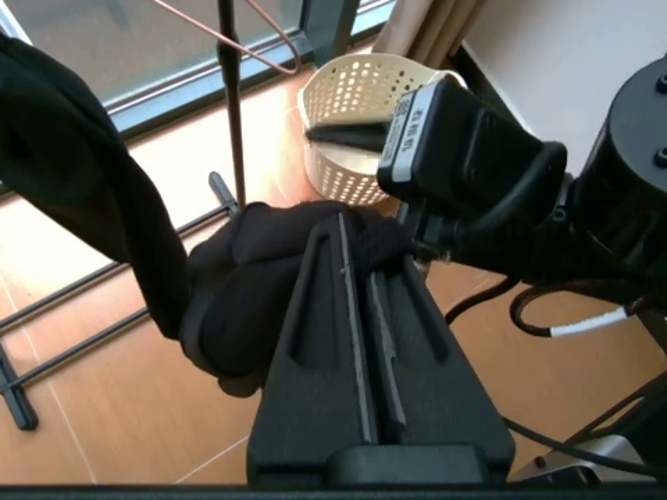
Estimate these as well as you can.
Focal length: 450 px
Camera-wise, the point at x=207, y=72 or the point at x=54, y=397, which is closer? the point at x=54, y=397
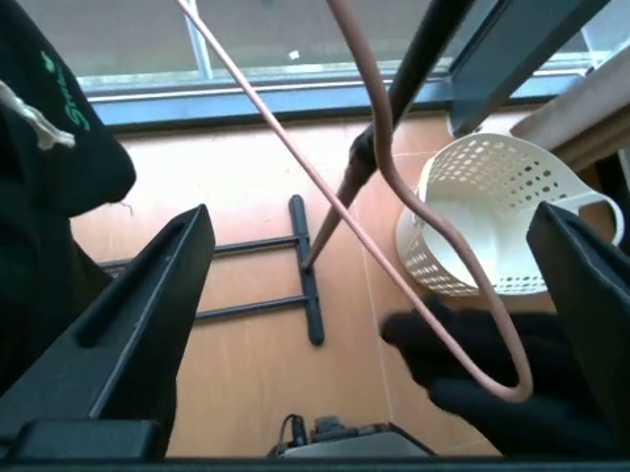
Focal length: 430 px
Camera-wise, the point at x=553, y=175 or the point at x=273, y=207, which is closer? the point at x=553, y=175
